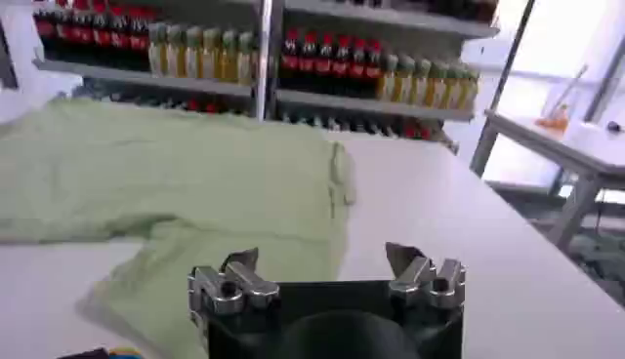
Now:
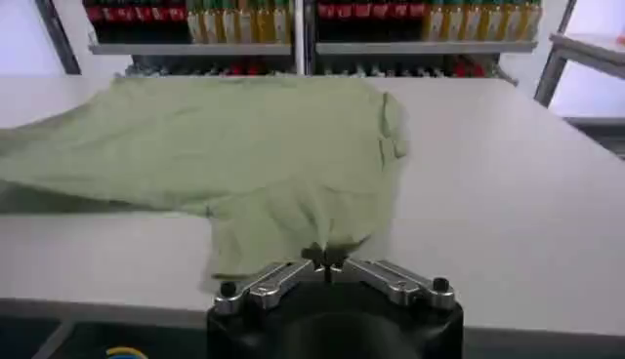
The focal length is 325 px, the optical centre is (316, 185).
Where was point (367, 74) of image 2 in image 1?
[323, 125]
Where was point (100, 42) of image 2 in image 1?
[47, 58]
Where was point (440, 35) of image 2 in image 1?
[392, 97]
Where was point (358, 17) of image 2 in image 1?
[319, 71]
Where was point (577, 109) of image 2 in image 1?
[507, 176]
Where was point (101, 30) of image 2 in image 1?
[50, 47]
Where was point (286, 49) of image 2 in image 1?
[247, 91]
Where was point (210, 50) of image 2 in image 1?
[168, 82]
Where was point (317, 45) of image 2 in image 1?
[278, 92]
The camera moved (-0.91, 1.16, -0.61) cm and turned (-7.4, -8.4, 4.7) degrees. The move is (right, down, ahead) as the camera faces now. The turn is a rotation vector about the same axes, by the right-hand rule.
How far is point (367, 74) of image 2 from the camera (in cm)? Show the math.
Match in image 1: (323, 125)
Lens distortion: small
Corrected for the turn = (323, 125) rotated by (7.4, 8.4, -4.7) degrees = (365, 77)
Disparity in y = 77 - 74 = 3 px, too small to triangulate
Depth by eye ~ 146.9 cm
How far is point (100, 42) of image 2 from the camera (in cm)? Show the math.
Match in image 1: (47, 58)
Lens distortion: small
Corrected for the turn = (47, 58) rotated by (7.4, 8.4, -4.7) degrees = (98, 43)
Disparity in x = 98 - 100 = -2 px, too small to triangulate
Depth by eye ~ 137.9 cm
